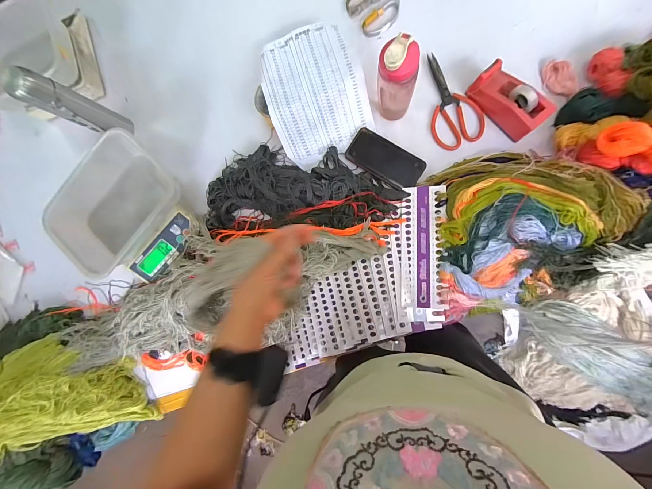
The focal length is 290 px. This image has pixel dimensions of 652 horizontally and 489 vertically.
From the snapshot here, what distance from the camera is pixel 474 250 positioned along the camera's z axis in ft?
1.694

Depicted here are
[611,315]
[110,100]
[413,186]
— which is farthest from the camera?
[611,315]

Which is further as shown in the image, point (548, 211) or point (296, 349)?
point (296, 349)

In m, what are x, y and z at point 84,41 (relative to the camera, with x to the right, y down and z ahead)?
(-0.615, -0.516, 0.725)

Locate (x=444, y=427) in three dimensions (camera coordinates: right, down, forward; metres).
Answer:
(0.088, 0.135, 0.211)

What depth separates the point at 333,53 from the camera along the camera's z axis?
1.894 feet

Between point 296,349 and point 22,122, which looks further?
point 22,122

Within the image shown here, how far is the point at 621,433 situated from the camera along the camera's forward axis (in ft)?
3.592

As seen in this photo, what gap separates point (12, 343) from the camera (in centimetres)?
71.7

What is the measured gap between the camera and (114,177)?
0.646 metres

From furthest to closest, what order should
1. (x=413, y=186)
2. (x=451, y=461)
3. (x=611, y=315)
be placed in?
1. (x=611, y=315)
2. (x=413, y=186)
3. (x=451, y=461)

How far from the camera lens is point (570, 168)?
511mm

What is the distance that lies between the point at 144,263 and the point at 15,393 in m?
0.366

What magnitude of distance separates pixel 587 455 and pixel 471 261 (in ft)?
1.101

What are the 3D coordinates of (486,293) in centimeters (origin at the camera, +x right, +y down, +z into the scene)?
(29.7, 9.1, 53.0)

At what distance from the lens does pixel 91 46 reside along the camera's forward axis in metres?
0.740

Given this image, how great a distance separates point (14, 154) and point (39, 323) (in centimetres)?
48.1

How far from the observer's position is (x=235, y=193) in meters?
0.648

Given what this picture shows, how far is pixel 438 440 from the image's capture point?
7.89 inches

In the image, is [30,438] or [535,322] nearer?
[30,438]

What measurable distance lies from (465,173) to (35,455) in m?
1.116

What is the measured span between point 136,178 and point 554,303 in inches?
54.08

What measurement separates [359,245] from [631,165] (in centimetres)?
47.3
